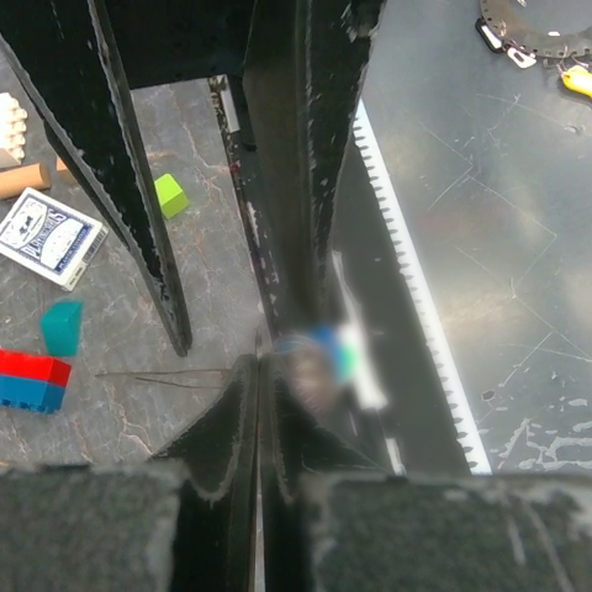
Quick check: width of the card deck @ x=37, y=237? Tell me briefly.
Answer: Just about 6.6 cm.
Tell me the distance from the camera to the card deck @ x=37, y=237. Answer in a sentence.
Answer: I'd estimate 47.1 cm.
